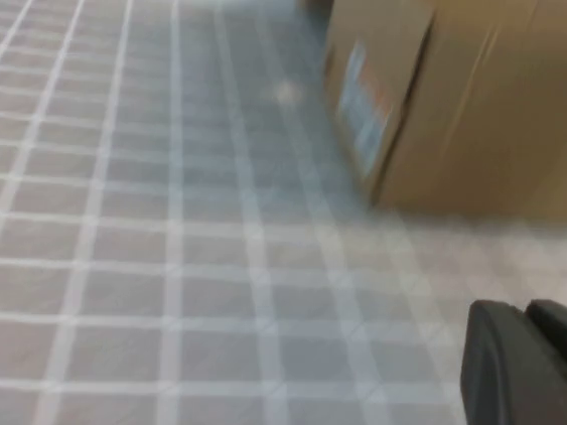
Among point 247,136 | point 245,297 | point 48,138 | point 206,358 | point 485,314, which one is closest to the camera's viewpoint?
point 485,314

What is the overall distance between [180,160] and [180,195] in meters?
0.044

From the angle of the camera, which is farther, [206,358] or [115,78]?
[115,78]

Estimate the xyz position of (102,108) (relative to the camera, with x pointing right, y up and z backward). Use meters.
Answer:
(-0.139, 0.080, -0.474)

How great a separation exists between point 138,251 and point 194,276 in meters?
0.036

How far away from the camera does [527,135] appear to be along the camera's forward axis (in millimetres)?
401

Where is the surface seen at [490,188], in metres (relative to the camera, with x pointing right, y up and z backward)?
(0.143, 0.016, -0.424)

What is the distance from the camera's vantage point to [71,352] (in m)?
0.280

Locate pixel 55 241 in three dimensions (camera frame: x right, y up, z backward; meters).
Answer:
(-0.126, -0.016, -0.340)

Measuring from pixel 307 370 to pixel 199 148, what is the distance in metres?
0.209

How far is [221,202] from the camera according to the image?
39.9 cm

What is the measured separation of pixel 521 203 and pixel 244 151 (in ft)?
0.668

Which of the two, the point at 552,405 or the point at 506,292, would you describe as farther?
the point at 506,292

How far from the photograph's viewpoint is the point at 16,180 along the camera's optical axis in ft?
1.243

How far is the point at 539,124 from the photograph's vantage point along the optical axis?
0.396 meters

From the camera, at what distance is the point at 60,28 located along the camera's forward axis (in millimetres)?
588

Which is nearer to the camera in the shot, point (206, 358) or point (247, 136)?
point (206, 358)

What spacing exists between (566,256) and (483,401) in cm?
38.9

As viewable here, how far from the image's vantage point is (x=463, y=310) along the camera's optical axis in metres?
0.359

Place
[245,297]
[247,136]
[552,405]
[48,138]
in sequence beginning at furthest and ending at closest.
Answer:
[247,136] > [48,138] > [245,297] > [552,405]

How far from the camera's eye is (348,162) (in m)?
0.472

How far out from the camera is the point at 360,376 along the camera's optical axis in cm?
30.4

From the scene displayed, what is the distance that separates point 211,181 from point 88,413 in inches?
7.66
